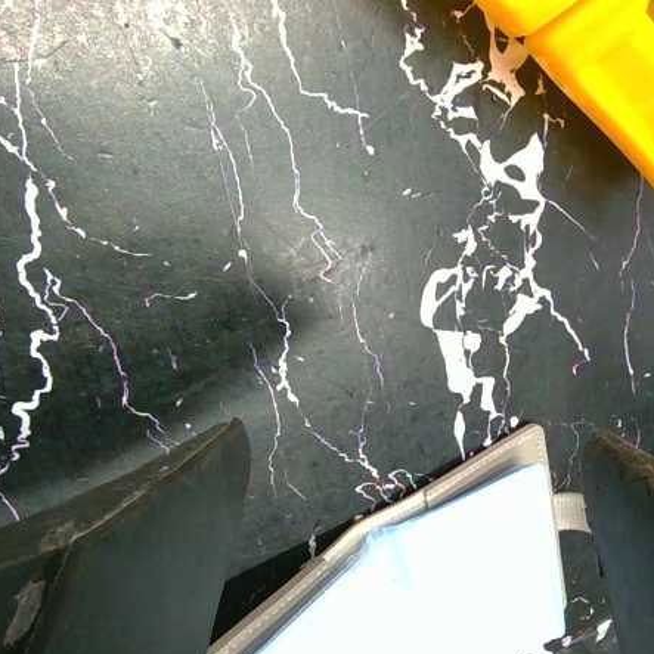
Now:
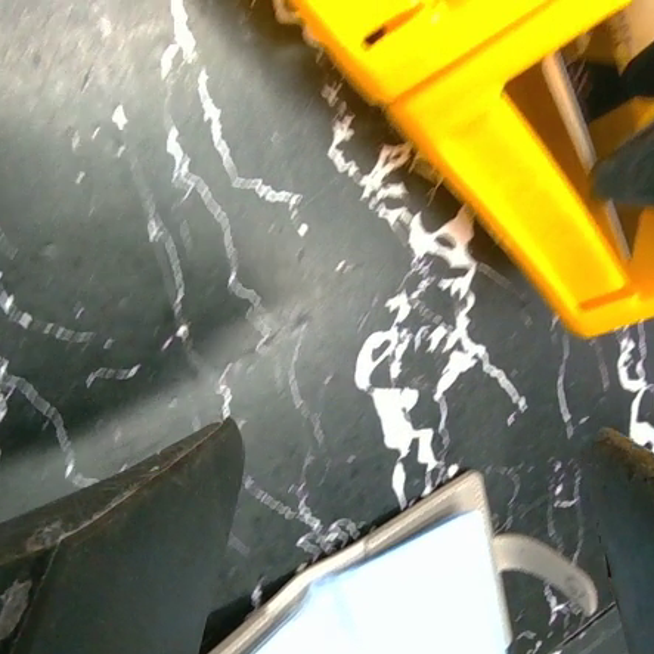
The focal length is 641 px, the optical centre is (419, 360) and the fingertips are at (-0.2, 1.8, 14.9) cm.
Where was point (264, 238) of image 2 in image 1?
[330, 155]
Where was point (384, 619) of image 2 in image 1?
[441, 575]
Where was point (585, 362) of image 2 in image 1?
[651, 312]
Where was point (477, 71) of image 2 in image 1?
out of view
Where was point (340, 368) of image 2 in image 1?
[403, 305]
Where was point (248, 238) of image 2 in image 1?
[313, 154]
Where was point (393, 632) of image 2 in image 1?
[449, 590]
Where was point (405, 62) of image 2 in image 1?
out of view
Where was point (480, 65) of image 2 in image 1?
out of view
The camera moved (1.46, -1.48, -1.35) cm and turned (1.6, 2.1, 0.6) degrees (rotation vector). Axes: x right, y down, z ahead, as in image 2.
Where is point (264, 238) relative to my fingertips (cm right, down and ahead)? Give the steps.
Same point in image 1: (330, 155)
Lens distortion: small
Corrected for the turn = (330, 155) rotated by (-1.6, -2.1, -0.6) degrees = (305, 174)
Disparity in y = 174 - 238 = -64 px
Pixels from centre = 174 - 360 = -186 px
Depth = (focal length * move down - pixels from centre * move ahead) / disparity = (641 * (-1.48) - (-186) * (-1.35)) / (-64) = (-948.68 - 251.1) / (-64) = -1199.78 / (-64) = 18.7 cm
Right of the camera = (x - centre x) * depth / focal length = (264 - 419) * 18.7 / 641 = -4.5 cm
Down from the camera = (y - centre y) * depth / focal length = (238 - 360) * 18.7 / 641 = -3.6 cm
From the fingertips = (right, down, depth) - fingertips = (-4.5, -3.6, 18.7) - (-0.2, 1.8, 14.9) = (-4.3, -5.4, 3.8) cm
Would closing now pinch that exact spot? no
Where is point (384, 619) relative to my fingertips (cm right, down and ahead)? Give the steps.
Same point in image 1: (441, 575)
Lens distortion: small
Corrected for the turn = (441, 575) rotated by (-1.6, -2.1, -0.6) degrees = (420, 595)
Disparity in x = 420 - 384 = 36 px
Pixels from centre = 420 - 419 = 1 px
Depth = (focal length * move right - pixels from centre * move ahead) / disparity = (641 * 1.46 - 1 * (-1.35)) / 36 = (935.86 - (-1.35)) / 36 = 937.21 / 36 = 26.0 cm
Right of the camera = (x - centre x) * depth / focal length = (384 - 419) * 26.0 / 641 = -1.4 cm
Down from the camera = (y - centre y) * depth / focal length = (619 - 360) * 26.0 / 641 = 10.5 cm
From the fingertips = (right, down, depth) - fingertips = (-1.4, 10.5, 26.0) - (-0.2, 1.8, 14.9) = (-1.2, 8.7, 11.1) cm
Would closing now pinch that exact spot? no
